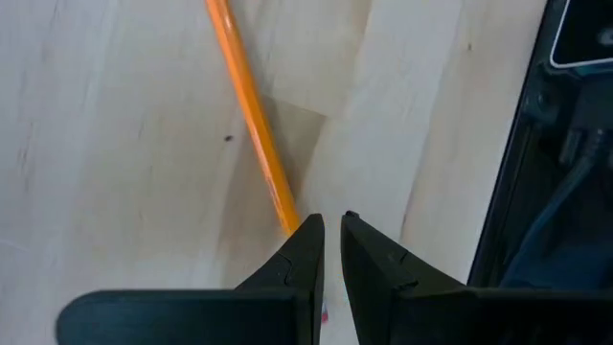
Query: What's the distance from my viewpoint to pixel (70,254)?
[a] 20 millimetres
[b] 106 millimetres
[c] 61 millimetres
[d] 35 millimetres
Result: [b]
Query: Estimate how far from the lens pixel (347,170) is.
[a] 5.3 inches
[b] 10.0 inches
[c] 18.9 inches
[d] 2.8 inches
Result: [a]
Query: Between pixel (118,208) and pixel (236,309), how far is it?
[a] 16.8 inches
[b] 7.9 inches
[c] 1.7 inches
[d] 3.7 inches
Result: [d]
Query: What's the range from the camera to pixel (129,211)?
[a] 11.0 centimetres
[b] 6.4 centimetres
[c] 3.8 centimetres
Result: [a]
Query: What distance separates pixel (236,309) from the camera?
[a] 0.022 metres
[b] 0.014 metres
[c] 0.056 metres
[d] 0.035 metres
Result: [d]
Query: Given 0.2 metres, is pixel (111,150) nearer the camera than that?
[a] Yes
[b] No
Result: [a]
